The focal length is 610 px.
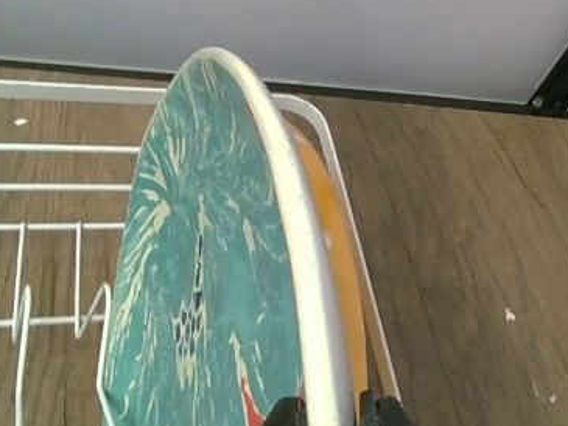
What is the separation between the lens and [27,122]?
428mm

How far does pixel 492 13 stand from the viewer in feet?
1.813

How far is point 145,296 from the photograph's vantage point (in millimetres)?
230

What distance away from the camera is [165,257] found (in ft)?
0.706

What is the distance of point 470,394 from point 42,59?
0.430 m

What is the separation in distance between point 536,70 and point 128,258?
52.8 centimetres

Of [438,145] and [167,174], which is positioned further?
[438,145]

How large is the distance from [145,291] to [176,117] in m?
0.075

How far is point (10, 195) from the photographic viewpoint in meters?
0.390

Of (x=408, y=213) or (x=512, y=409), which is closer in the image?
(x=512, y=409)

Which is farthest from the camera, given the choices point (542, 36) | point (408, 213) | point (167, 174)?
point (542, 36)

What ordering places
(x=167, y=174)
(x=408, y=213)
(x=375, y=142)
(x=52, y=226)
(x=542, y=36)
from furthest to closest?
(x=542, y=36), (x=375, y=142), (x=408, y=213), (x=52, y=226), (x=167, y=174)

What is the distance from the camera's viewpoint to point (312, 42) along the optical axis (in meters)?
0.552

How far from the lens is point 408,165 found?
492 millimetres

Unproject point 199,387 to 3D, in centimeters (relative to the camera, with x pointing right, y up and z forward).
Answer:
(-2.5, -5.2, 18.1)

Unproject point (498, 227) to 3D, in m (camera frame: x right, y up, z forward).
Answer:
(0.171, -0.012, 0.474)

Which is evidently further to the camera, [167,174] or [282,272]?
[167,174]

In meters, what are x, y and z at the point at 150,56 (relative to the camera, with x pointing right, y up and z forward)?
(-0.116, 0.137, 0.539)

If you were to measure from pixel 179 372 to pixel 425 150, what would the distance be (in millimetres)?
362

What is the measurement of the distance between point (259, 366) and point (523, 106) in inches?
22.79

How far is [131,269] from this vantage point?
0.792ft

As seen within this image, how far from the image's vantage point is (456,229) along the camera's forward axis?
0.462 metres

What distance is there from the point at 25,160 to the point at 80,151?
0.046 meters
